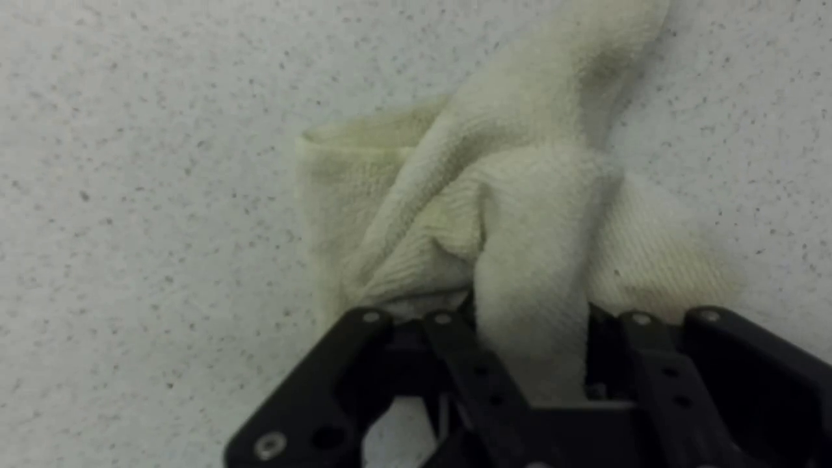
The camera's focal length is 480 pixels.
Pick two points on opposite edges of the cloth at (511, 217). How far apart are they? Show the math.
Real size: about 10.8 cm
Edges: (311, 271), (646, 181)
Size in the image = sqrt((646 - 311)^2 + (271 - 181)^2) = 347 px
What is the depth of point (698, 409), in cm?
8.3
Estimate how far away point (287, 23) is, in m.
0.143
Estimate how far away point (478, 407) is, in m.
0.086
